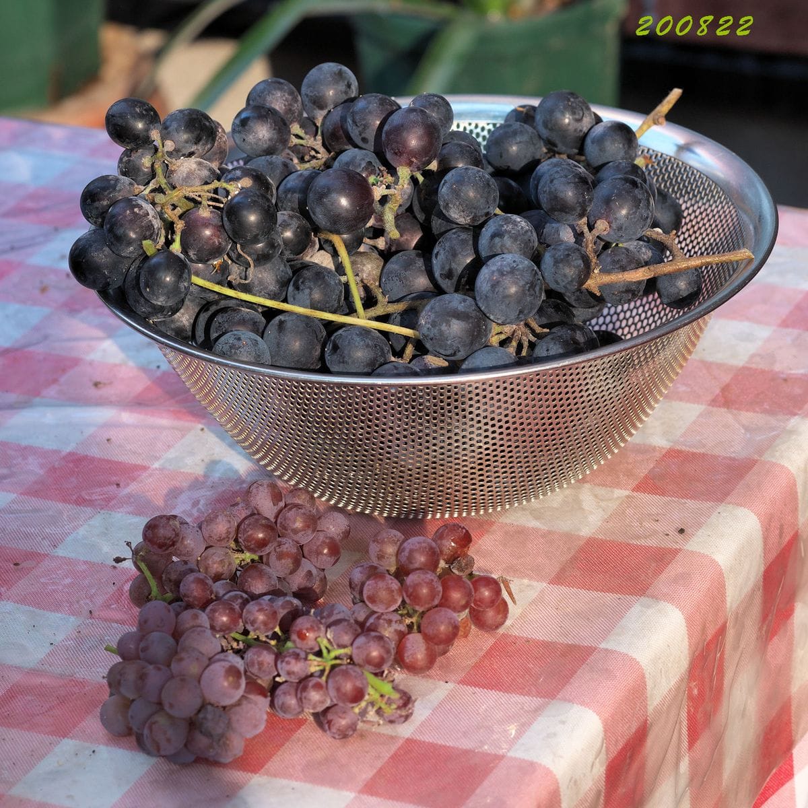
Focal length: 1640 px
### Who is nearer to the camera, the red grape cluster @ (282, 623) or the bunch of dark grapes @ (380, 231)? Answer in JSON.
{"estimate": "red grape cluster"}

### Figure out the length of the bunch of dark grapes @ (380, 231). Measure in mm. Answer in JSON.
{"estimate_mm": 225}

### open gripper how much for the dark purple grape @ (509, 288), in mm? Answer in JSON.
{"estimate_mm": 23}

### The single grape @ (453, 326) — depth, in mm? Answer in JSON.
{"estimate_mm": 543}

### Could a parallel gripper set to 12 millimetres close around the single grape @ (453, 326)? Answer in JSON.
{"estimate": false}

